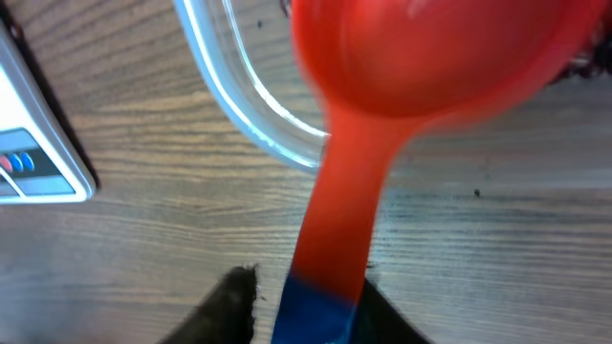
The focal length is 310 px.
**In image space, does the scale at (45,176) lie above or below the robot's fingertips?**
The scale at (45,176) appears above the robot's fingertips in the picture.

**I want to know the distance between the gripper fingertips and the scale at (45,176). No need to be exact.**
0.23 m, roughly.

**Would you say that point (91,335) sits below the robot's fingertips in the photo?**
Yes.

